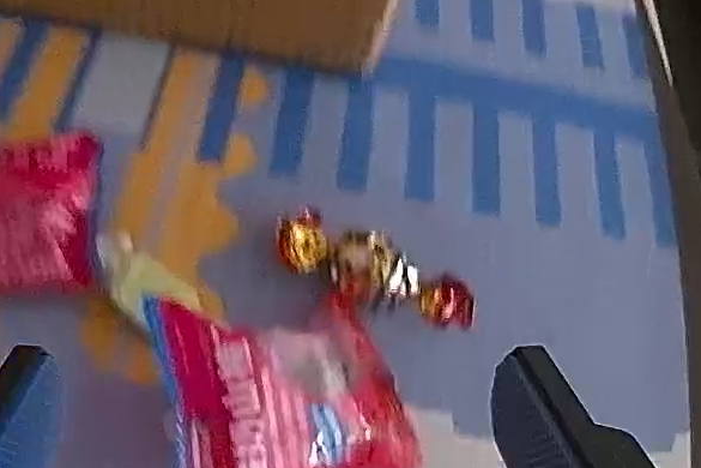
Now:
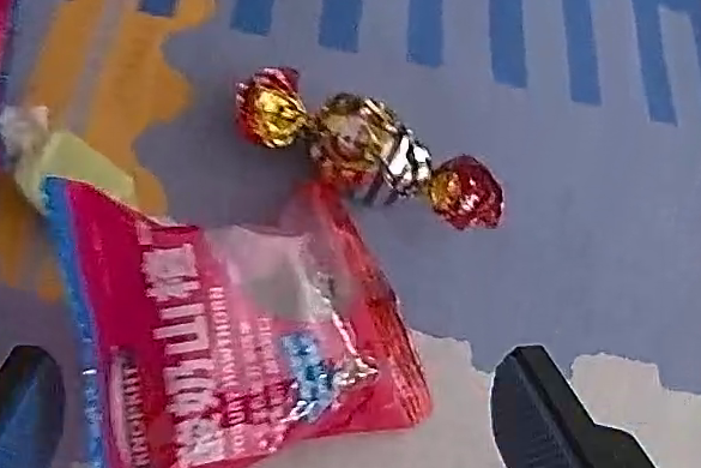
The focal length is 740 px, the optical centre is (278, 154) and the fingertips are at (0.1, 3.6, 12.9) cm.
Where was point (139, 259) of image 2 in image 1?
[210, 350]
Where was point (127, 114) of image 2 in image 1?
[191, 243]
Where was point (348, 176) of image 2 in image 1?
[358, 291]
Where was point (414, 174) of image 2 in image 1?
[407, 290]
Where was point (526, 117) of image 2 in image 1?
[499, 238]
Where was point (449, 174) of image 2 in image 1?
[434, 288]
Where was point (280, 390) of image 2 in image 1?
[309, 443]
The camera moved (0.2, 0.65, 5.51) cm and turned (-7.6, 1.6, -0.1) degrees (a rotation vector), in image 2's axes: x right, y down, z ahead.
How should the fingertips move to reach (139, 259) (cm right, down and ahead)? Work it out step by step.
Same point in image 1: (210, 350)
Lens distortion: small
With the camera's turn undone = (210, 350) rotated by (7.6, -1.6, 0.1) degrees = (191, 248)
Shift in x = 191 - 139 = 52 px
Pixels from centre = 191 - 278 = -87 px
Depth = (focal length * move right - pixels from centre * move ahead) / shift = (740 * 0.2 - (-87) * 5.51) / 52 = (148 - (-479.37)) / 52 = 627.37 / 52 = 12.1 cm
Right of the camera = (x - centre x) * depth / focal length = (139 - 278) * 12.1 / 740 = -2.3 cm
Down from the camera = (y - centre y) * depth / focal length = (259 - 154) * 12.1 / 740 = 1.7 cm
From the fingertips = (right, down, depth) - fingertips = (-2.3, 1.7, 12.1) - (0.1, 3.6, 12.9) = (-2.4, -1.9, -0.8) cm
Would closing now pinch that exact spot? no
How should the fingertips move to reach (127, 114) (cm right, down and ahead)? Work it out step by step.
Same point in image 1: (191, 243)
Lens distortion: small
With the camera's turn undone = (191, 243) rotated by (7.6, -1.6, 0.1) degrees = (171, 144)
Shift in x = 171 - 127 = 44 px
Pixels from centre = 171 - 278 = -107 px
Depth = (focal length * move right - pixels from centre * move ahead) / shift = (740 * 0.2 - (-107) * 5.51) / 44 = (148 - (-589.57)) / 44 = 737.57 / 44 = 16.8 cm
Right of the camera = (x - centre x) * depth / focal length = (127 - 278) * 16.8 / 740 = -3.4 cm
Down from the camera = (y - centre y) * depth / focal length = (114 - 154) * 16.8 / 740 = -0.9 cm
From the fingertips = (right, down, depth) - fingertips = (-3.4, -0.9, 16.8) - (0.1, 3.6, 12.9) = (-3.5, -4.5, 3.9) cm
Would closing now pinch that exact spot? no
